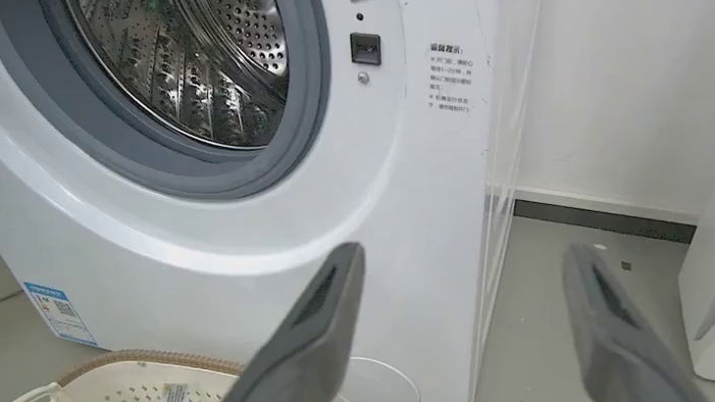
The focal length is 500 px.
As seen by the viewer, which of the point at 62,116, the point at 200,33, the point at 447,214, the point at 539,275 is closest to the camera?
the point at 447,214

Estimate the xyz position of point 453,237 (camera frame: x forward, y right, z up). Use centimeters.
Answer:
(41.8, 8.0, -3.1)

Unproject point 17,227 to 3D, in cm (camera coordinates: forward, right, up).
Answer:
(65.1, -39.0, -3.2)

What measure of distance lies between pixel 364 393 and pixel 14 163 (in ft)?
1.482

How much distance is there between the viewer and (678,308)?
0.731 m

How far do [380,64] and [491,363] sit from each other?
497 mm

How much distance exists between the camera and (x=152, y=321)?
0.666m

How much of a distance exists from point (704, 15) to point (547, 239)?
0.457 meters

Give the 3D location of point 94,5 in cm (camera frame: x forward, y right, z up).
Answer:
(60.7, -28.1, 21.1)

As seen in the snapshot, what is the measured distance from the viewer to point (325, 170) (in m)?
0.457

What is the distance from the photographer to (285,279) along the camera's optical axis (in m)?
0.525

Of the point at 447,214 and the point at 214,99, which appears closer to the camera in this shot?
the point at 447,214

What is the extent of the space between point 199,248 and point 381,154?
10.21 inches

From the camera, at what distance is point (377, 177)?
0.436 metres

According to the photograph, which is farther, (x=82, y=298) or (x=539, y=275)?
(x=539, y=275)

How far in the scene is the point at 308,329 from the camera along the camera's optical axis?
88mm

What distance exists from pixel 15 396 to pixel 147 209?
1.308 ft

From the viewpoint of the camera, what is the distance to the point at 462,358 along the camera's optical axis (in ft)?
1.646

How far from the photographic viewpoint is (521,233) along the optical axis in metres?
0.951

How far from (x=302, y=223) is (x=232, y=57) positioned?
13.42 inches

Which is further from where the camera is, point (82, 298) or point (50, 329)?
point (50, 329)

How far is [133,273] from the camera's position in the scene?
61.8cm

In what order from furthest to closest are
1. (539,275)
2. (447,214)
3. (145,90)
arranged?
1. (539,275)
2. (145,90)
3. (447,214)
